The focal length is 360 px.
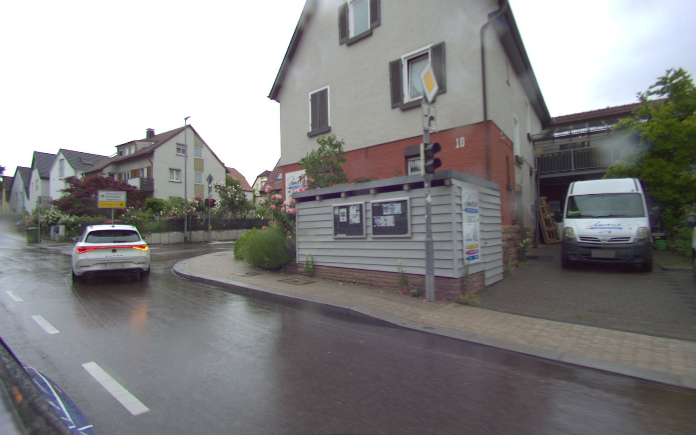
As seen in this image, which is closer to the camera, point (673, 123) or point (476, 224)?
point (476, 224)

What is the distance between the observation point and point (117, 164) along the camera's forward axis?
38.1 m

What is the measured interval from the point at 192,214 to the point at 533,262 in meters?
21.0

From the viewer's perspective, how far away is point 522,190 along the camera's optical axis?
11454 millimetres

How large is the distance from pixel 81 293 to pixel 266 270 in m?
4.27

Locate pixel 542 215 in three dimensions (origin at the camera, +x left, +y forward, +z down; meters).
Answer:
(-8.72, 15.75, -0.02)

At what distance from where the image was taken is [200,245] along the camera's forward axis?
990 inches

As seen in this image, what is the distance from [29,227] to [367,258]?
36.4 metres

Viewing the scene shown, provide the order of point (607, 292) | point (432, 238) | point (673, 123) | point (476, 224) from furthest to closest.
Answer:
point (673, 123) → point (607, 292) → point (476, 224) → point (432, 238)

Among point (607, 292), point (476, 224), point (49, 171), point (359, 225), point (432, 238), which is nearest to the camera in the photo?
point (432, 238)

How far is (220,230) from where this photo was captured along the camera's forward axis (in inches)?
1056

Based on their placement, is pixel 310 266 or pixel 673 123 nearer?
pixel 310 266

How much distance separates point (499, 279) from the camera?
28.4ft

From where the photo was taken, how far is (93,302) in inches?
843

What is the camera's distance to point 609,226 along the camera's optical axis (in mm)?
9081

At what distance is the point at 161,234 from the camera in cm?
2304

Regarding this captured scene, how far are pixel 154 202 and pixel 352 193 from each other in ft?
91.2

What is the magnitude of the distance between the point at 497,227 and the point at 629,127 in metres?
9.22

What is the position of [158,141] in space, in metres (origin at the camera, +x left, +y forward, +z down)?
(18.90, 37.13, -7.42)

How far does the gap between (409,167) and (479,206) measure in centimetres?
371

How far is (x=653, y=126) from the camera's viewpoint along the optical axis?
1219 cm

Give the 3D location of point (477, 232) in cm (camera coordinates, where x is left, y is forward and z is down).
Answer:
(-279, 749, 34)

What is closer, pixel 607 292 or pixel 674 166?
pixel 607 292
